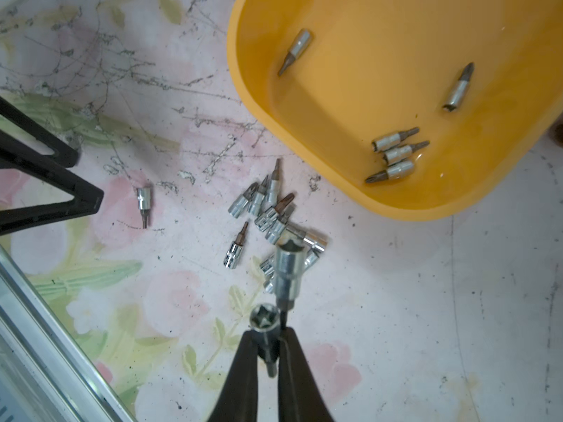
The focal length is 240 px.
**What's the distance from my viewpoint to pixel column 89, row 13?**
Approx. 0.196 meters.

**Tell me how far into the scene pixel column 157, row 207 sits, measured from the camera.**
Approx. 0.205 meters.

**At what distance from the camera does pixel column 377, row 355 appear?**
Approx. 0.204 meters.

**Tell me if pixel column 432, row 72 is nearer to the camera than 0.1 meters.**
No.

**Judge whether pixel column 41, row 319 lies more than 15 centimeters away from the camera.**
Yes.

